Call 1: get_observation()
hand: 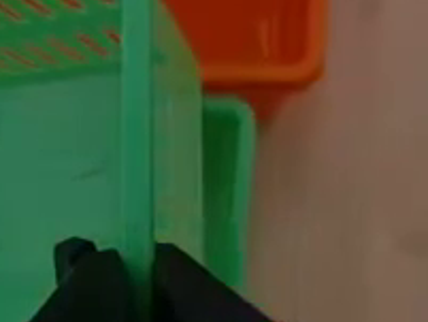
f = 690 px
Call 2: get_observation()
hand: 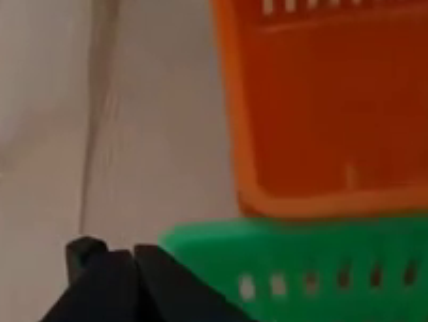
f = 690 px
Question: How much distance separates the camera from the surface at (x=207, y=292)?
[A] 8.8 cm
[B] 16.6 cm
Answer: A

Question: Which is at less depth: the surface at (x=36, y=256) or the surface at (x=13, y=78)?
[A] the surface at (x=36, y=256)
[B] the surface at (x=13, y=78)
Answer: A

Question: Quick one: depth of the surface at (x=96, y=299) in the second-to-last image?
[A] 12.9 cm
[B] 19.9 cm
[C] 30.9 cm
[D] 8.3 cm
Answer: D

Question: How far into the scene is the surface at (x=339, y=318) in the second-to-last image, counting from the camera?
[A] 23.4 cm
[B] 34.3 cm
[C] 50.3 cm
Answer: A

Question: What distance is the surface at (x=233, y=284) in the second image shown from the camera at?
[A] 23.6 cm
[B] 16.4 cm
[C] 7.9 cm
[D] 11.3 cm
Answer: B

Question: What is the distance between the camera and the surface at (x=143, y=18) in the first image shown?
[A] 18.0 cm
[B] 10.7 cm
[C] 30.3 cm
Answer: B

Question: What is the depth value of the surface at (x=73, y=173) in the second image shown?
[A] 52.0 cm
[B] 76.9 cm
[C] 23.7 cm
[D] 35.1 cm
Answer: C

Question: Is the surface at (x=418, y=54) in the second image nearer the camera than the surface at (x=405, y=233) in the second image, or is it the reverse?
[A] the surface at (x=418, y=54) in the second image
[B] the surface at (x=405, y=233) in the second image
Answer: B

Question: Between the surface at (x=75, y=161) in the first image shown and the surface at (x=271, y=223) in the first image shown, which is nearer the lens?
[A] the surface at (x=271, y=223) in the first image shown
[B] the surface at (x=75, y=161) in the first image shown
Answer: B

